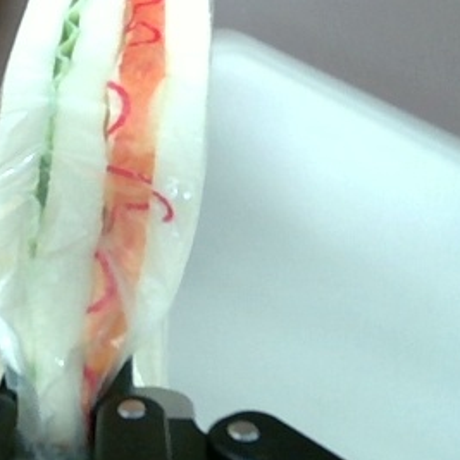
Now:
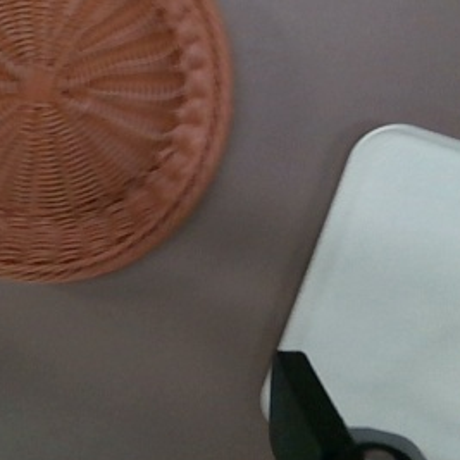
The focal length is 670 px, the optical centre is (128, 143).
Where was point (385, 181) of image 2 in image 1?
[206, 109]
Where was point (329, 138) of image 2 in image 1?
hidden
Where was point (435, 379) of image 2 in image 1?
[238, 371]
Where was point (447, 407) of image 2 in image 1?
hidden
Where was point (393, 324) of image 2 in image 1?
[196, 296]
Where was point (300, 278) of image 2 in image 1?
hidden
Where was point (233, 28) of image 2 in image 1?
out of view
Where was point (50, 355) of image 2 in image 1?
out of view
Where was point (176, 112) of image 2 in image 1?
out of view
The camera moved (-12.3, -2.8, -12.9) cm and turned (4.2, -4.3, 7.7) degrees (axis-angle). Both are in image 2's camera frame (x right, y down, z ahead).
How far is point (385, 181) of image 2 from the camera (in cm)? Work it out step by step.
Same point in image 1: (206, 109)
Lens distortion: small
With the camera's turn undone = (206, 109) rotated by (-4.2, 4.3, -7.7) degrees = (255, 144)
Shift in x = 255 − 385 = -130 px
Pixels from centre = 255 − 128 = 127 px
Depth = (focal length × move right − pixels from centre × move ahead) / shift = (670 × (-12.3) − 127 × (-12.9)) / (-130) = (-8241 − (-1638.3)) / (-130) = -6602.7 / (-130) = 50.8 cm
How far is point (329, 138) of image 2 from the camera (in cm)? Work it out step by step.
Same point in image 1: hidden, so can't triangulate
Depth ≈ 51.4 cm
